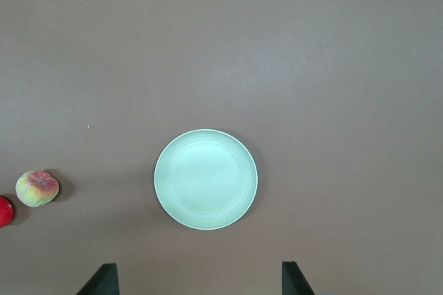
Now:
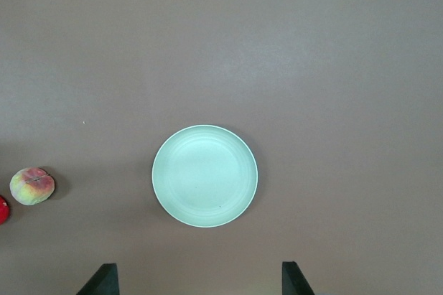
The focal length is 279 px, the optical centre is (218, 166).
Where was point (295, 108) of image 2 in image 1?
[294, 113]
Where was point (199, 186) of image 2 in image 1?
[201, 189]
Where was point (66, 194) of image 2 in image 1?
[70, 196]
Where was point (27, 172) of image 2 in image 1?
[33, 174]
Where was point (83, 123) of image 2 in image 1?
[88, 127]
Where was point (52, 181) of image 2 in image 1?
[57, 183]
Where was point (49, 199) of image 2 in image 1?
[53, 201]
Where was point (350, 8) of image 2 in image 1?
[347, 18]
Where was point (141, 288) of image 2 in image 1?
[142, 291]
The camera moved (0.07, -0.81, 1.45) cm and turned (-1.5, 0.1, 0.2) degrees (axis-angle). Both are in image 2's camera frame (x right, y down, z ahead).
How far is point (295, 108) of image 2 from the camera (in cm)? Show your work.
Match in image 1: (294, 113)
Lens distortion: small
Without the rotation = (294, 113) rotated by (1.5, -0.1, -0.2) degrees = (294, 105)
Parallax in y = 105 - 108 = -3 px, too small to triangulate
Depth by eye ≈ 58.1 cm
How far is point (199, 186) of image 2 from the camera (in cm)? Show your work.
Match in image 1: (201, 189)
Lens distortion: small
Without the rotation = (201, 189) rotated by (1.5, -0.1, -0.2) degrees = (201, 182)
Parallax in y = 182 - 186 = -4 px, too small to triangulate
Depth by eye ≈ 61.0 cm
